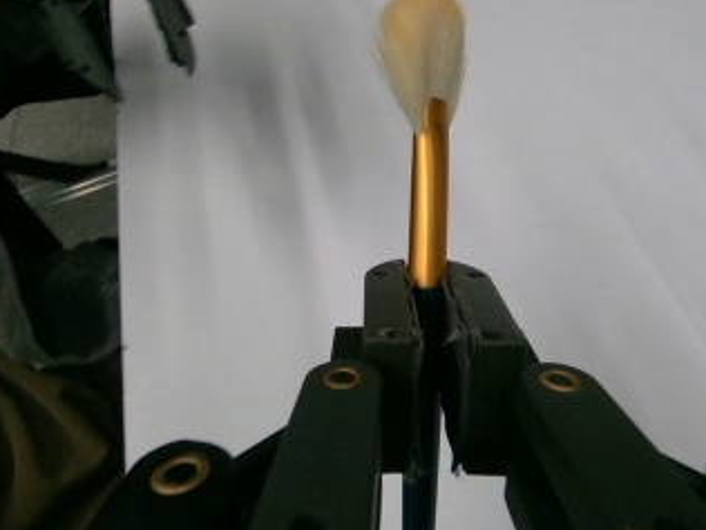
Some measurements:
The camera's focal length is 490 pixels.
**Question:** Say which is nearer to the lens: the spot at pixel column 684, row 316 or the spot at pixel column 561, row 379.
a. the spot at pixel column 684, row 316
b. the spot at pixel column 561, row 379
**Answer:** b

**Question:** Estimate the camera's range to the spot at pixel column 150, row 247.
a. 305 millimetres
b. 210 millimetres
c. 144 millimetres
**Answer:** a

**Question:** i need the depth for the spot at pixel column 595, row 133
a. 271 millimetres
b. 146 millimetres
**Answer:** a

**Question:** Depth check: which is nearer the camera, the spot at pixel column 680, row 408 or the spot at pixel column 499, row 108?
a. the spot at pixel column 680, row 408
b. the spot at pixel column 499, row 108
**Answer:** a

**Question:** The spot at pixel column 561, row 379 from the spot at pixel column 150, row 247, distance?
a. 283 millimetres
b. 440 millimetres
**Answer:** a

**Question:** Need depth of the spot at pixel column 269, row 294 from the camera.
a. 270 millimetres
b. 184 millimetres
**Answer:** a

